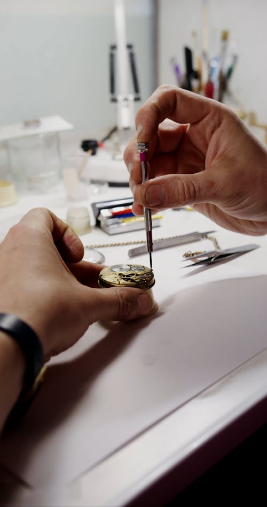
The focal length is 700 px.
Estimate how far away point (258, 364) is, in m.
0.473
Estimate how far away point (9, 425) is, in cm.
43.1
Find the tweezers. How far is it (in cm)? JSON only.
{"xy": [219, 254], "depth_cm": 60.6}
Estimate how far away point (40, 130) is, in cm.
82.9
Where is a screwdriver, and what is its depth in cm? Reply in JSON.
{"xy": [147, 211], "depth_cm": 57.2}
